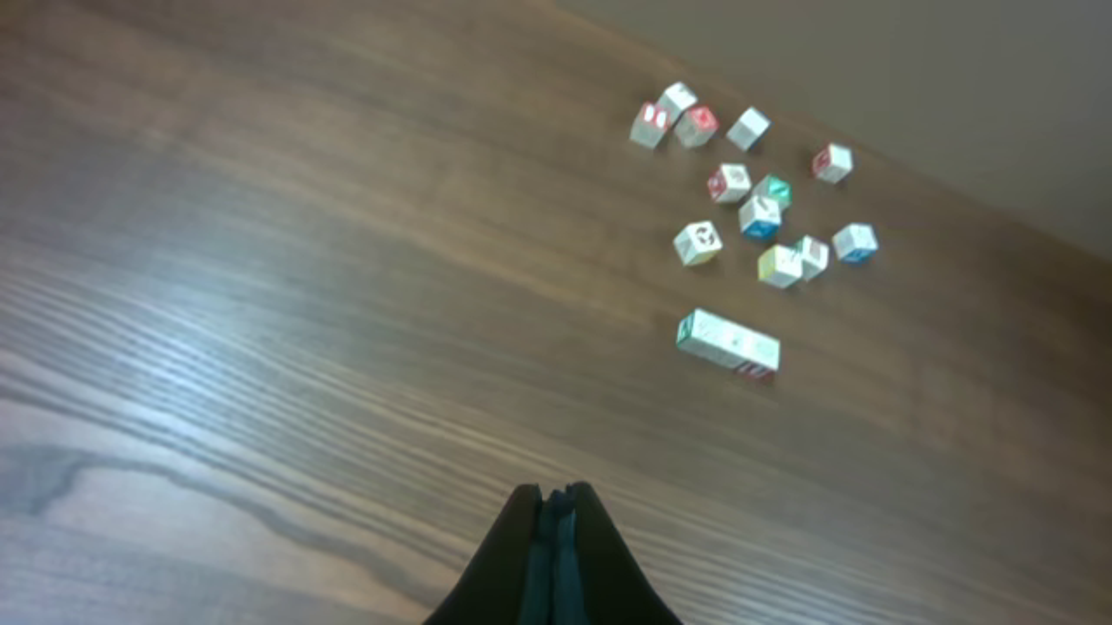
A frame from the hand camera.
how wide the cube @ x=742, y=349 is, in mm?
That'd be about 40mm.
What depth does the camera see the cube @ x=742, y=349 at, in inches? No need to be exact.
I'd say 20in.
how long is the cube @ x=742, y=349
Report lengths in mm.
I'd guess 95mm.
